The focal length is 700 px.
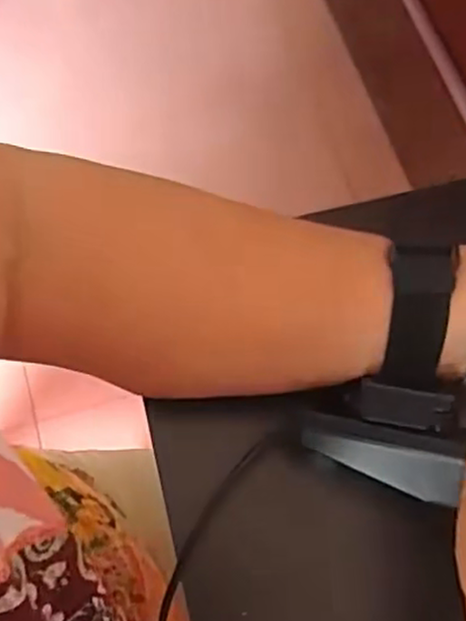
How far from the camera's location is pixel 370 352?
0.895ft

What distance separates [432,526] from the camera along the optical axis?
305 mm

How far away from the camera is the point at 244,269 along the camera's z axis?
26.2 centimetres

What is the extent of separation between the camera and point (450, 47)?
125.0 cm

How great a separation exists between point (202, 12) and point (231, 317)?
1312 mm

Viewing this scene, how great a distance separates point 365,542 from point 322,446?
0.056 meters

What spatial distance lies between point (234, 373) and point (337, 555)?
93 mm

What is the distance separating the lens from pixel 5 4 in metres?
1.380

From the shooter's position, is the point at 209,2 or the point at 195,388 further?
the point at 209,2

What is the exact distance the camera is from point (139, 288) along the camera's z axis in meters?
0.270

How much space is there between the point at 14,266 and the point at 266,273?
3.92 inches

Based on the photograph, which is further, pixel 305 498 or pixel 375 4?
pixel 375 4

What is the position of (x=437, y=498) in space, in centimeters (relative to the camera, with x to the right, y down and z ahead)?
(7.8, 7.2, 27.0)

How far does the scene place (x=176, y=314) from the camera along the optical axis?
272 mm

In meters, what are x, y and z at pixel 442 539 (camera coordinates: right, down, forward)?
(0.089, 0.098, 0.301)

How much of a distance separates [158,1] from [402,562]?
1.381 metres

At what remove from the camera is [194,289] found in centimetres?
26.7

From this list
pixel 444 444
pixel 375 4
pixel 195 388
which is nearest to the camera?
pixel 444 444

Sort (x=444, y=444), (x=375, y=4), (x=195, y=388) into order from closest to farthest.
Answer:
(x=444, y=444) < (x=195, y=388) < (x=375, y=4)

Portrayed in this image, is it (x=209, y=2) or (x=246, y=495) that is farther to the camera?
(x=209, y=2)

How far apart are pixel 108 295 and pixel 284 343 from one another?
0.234 ft

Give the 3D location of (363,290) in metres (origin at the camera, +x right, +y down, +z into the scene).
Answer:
(0.049, -0.008, 0.263)

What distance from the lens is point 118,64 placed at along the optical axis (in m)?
1.428
